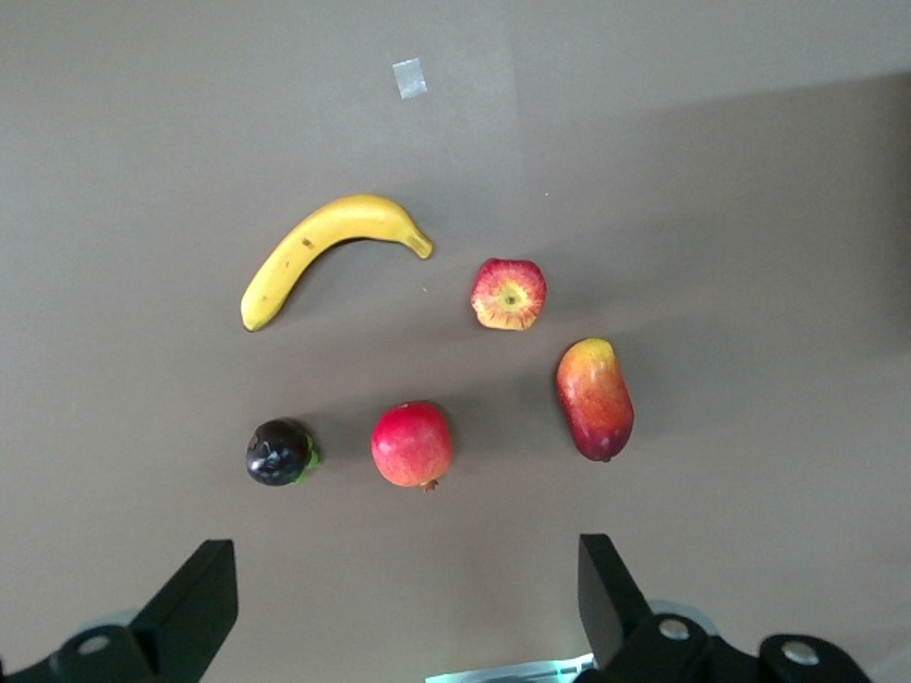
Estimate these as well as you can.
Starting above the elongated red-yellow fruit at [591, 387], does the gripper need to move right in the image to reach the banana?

no

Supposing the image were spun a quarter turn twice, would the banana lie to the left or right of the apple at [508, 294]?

right

